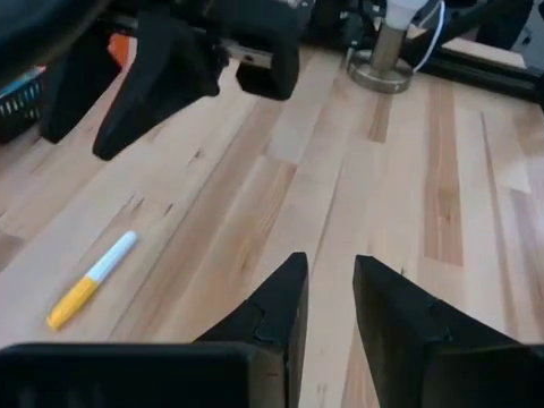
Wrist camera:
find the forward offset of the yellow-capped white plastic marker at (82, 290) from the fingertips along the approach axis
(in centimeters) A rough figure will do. 13 cm from the fingertips.
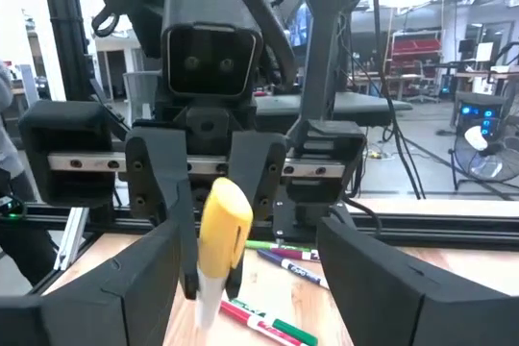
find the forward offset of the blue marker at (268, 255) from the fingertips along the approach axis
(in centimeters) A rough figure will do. 29 cm from the fingertips.
